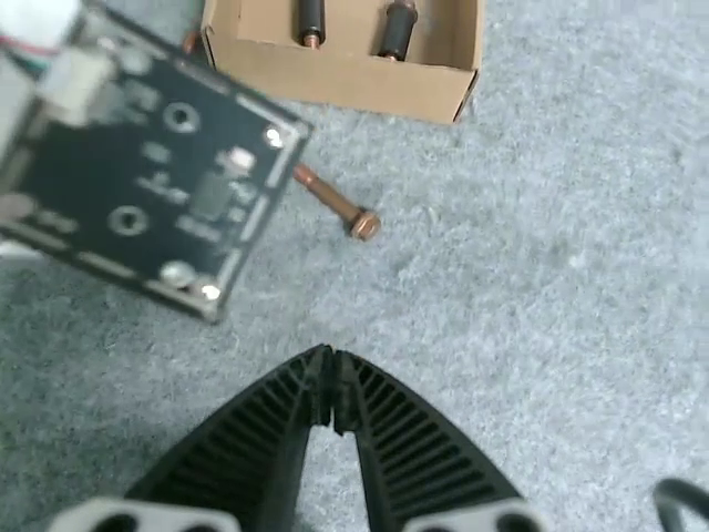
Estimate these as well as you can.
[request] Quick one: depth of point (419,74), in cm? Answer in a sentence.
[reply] The estimated depth of point (419,74) from the camera is 27.7 cm.
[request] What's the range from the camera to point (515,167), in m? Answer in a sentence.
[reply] Looking through the camera, point (515,167) is about 0.320 m away.
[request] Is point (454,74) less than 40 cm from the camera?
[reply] Yep
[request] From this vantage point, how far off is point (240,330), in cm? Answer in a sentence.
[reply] The distance between the lens and point (240,330) is 26.6 cm.
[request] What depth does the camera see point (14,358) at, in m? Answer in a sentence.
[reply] Looking through the camera, point (14,358) is about 0.247 m away.
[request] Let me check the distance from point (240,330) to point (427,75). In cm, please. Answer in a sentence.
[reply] In the real scene, point (240,330) and point (427,75) are separated by 17.3 cm, point to point.
